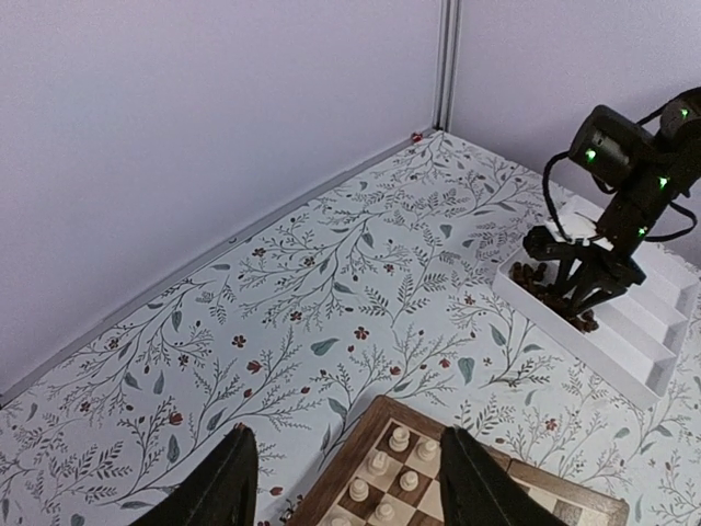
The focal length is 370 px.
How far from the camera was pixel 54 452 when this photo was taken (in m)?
0.30

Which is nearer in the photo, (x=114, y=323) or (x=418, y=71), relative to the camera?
(x=114, y=323)

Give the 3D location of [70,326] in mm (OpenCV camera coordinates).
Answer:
(-381, 94, 412)

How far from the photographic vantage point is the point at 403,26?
587 millimetres

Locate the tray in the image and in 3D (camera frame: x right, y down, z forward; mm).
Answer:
(635,340), at (362, 104, 365)

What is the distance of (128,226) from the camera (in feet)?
1.39

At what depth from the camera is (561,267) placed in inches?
15.53

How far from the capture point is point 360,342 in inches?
16.20

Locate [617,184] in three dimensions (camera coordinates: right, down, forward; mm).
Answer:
(281, -76, 314)

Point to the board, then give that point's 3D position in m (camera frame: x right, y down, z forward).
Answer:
(378,418), at (0.029, 0.148, 0.324)

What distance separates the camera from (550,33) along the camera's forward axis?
1.719ft

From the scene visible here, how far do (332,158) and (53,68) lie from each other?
0.47 m

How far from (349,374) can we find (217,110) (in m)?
0.36

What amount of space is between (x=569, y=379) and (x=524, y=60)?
575mm

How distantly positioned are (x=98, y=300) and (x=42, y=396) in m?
0.16

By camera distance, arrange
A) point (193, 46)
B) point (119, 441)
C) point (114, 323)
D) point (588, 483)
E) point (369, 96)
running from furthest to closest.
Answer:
point (369, 96) → point (114, 323) → point (193, 46) → point (119, 441) → point (588, 483)

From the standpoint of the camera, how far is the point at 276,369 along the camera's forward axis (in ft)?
1.28

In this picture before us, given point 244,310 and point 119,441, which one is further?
point 244,310

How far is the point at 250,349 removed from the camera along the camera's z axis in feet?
1.34
